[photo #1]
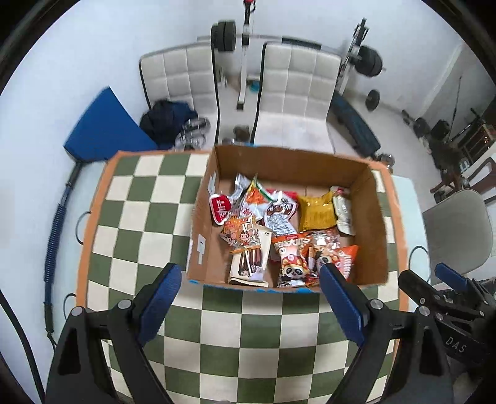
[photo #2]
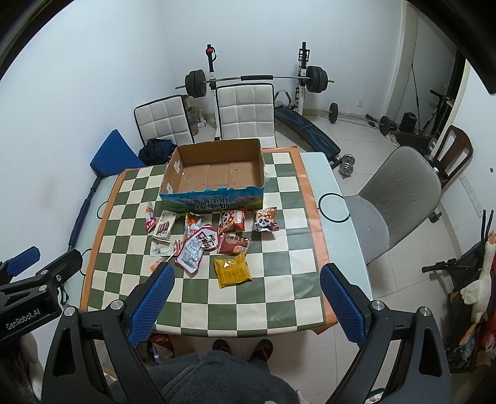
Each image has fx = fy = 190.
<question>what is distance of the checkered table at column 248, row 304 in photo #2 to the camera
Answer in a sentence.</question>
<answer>Along the camera's viewing axis, the checkered table at column 248, row 304 in photo #2 is 47 cm out.</answer>
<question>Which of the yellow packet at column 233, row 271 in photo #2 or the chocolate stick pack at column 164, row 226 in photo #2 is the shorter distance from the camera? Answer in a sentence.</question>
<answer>In the comparison between the yellow packet at column 233, row 271 in photo #2 and the chocolate stick pack at column 164, row 226 in photo #2, the closer to the camera is the yellow packet.</answer>
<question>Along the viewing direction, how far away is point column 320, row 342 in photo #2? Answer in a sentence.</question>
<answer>The distance between the camera and point column 320, row 342 in photo #2 comes out to 89 cm.</answer>
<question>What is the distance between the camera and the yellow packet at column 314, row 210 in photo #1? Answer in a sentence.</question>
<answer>In camera coordinates, the yellow packet at column 314, row 210 in photo #1 has a depth of 37 cm.</answer>
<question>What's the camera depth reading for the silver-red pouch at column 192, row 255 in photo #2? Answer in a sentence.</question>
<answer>From where the picture was taken, the silver-red pouch at column 192, row 255 in photo #2 is about 53 cm away.</answer>
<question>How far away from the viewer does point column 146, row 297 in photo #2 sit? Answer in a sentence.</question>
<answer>The z-distance from the camera to point column 146, row 297 in photo #2 is 8 cm.</answer>
